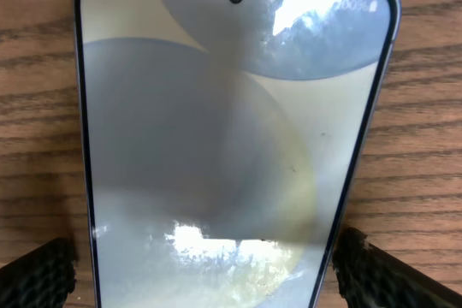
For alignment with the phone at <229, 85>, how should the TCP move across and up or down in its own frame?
0.4 in to the right, 2.2 in up

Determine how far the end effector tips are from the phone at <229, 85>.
2.2 in

